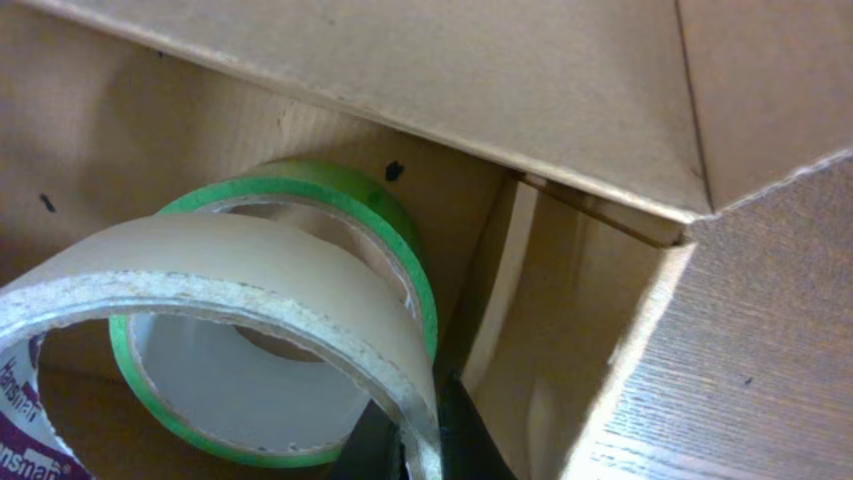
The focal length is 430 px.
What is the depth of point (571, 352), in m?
0.089
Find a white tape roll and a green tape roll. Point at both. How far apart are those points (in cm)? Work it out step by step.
White tape roll: at (217, 267), depth ≈ 6.5 cm
Green tape roll: at (329, 184), depth ≈ 11.6 cm
Difference across the image ≈ 2.0 cm
Depth difference = 11.6 - 6.5 = 5.1 cm
Straight-line distance = sqrt(difference across the image^2 + depth difference^2) = sqrt(2.0^2 + 5.1^2) = 5.5 cm
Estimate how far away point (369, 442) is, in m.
0.066
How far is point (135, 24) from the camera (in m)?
0.055
